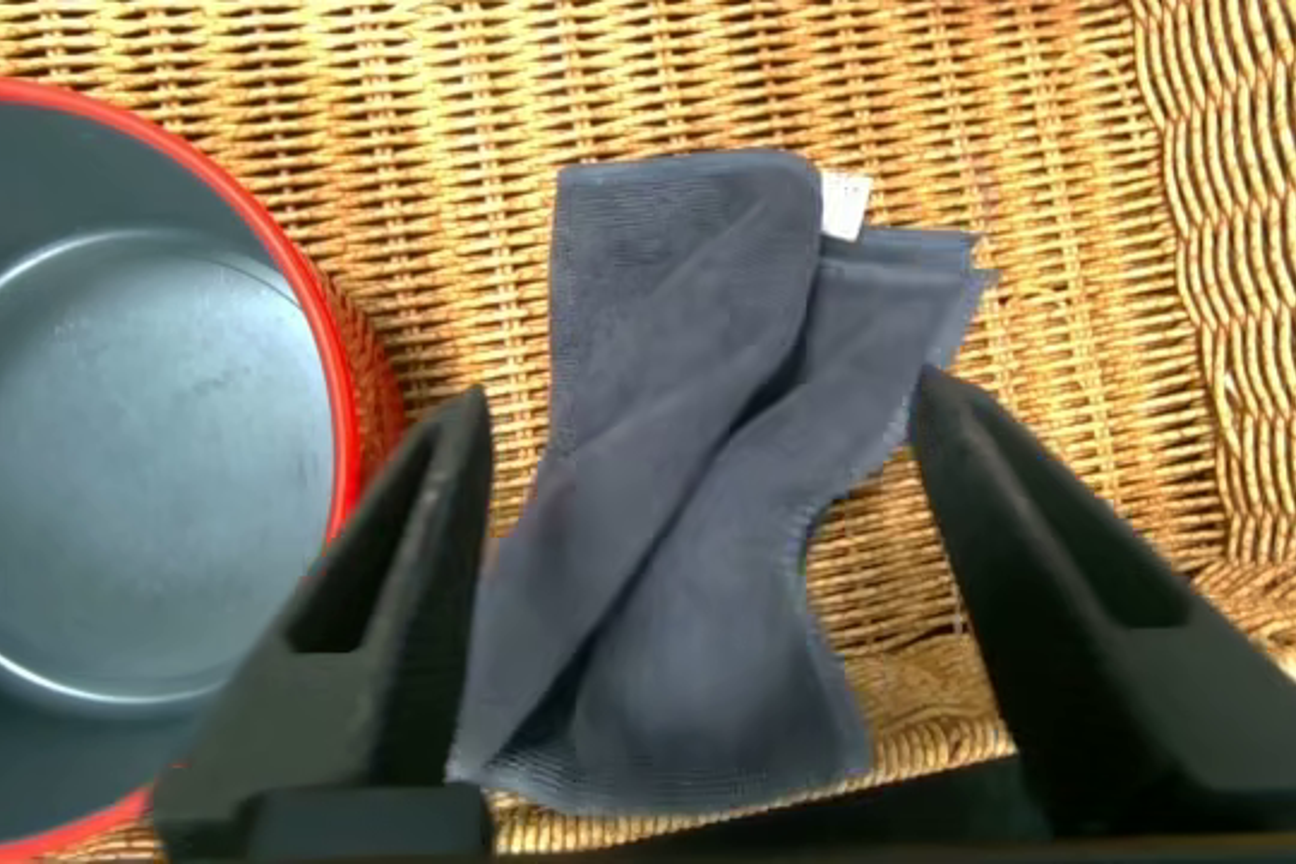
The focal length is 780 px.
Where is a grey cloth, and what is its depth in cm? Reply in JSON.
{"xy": [702, 505], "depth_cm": 18.5}
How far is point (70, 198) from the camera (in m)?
0.19
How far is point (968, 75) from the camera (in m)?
0.24
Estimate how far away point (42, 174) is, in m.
0.18
